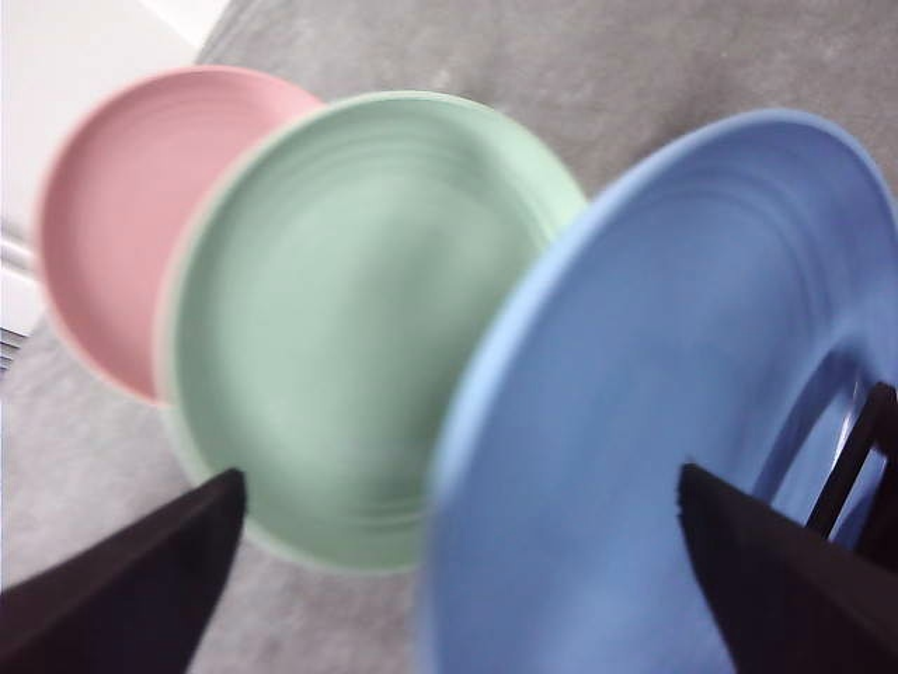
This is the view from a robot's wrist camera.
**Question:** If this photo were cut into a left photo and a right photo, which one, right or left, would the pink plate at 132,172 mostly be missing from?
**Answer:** right

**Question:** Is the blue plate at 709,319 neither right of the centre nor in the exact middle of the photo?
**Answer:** no

